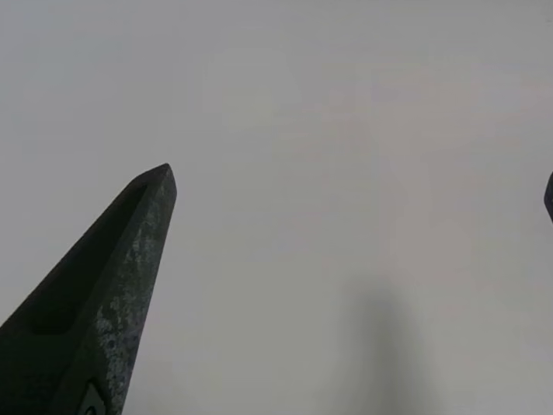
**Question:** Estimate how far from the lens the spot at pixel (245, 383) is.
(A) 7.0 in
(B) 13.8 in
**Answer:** (A) 7.0 in

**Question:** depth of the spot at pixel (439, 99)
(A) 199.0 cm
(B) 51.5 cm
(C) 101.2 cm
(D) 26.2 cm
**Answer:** (D) 26.2 cm

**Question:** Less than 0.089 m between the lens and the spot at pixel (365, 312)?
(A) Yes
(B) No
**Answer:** (B) No

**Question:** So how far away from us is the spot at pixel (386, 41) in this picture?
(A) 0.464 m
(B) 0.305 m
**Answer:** (B) 0.305 m

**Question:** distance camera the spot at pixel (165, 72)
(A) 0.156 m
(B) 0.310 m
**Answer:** (B) 0.310 m

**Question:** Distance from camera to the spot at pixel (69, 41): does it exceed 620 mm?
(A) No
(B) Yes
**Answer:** (A) No

